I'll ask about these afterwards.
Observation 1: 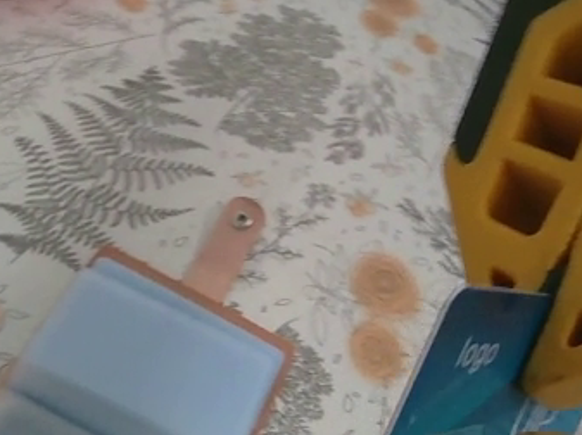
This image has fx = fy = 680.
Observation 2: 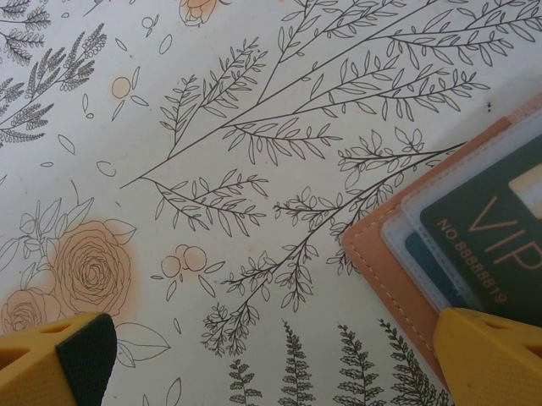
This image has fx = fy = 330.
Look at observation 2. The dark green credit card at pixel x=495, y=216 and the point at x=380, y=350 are 0.05 meters apart.
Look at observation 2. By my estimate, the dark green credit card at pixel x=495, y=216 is 0.09 meters from the camera.
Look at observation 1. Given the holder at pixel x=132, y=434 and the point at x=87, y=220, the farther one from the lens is the point at x=87, y=220.
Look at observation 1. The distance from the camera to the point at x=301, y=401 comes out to 0.31 meters.
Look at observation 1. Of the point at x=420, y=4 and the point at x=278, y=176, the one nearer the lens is the point at x=278, y=176.
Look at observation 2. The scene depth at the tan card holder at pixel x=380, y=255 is 0.10 meters.
